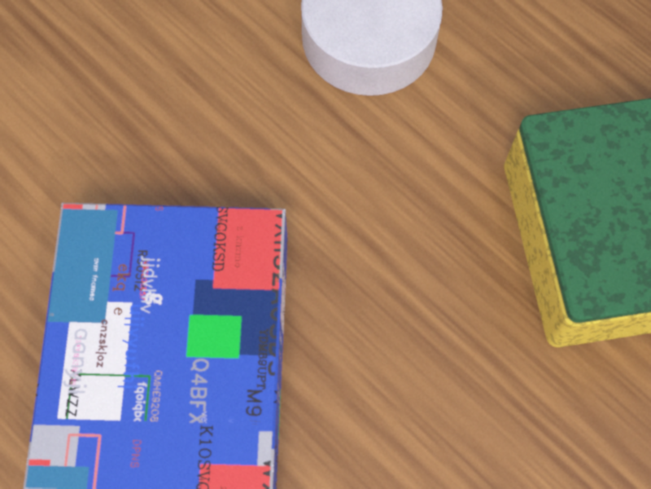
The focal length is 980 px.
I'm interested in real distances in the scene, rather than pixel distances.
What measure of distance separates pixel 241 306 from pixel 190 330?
1.7cm

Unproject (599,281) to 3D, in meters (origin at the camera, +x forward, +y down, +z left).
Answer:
(0.301, 0.011, -0.084)

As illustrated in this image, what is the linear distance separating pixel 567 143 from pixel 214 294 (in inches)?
4.86

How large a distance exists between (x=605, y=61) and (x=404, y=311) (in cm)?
12.6

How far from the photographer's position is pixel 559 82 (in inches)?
14.39

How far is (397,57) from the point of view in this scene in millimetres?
345

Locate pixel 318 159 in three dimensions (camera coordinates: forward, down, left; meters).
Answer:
(0.354, -0.031, 0.002)

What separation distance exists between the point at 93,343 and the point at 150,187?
0.071 meters

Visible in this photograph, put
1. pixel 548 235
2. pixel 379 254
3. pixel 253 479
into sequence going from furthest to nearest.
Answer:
pixel 379 254
pixel 548 235
pixel 253 479

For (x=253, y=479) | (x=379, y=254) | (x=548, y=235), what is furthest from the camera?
(x=379, y=254)

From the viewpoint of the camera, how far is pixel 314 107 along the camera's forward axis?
36.1 cm

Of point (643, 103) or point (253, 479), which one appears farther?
point (643, 103)

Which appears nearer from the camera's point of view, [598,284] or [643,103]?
[598,284]

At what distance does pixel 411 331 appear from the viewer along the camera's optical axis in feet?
1.085

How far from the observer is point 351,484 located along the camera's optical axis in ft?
1.025

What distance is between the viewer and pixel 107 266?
30.8cm

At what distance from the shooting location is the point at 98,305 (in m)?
0.304

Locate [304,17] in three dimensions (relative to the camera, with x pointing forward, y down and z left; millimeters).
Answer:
(351, -81, 7)

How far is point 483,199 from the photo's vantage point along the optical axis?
1.143ft

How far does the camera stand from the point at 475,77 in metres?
0.366

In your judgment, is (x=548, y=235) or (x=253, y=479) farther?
(x=548, y=235)

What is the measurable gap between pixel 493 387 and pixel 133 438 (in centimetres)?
11.8

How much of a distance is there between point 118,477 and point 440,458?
102 millimetres
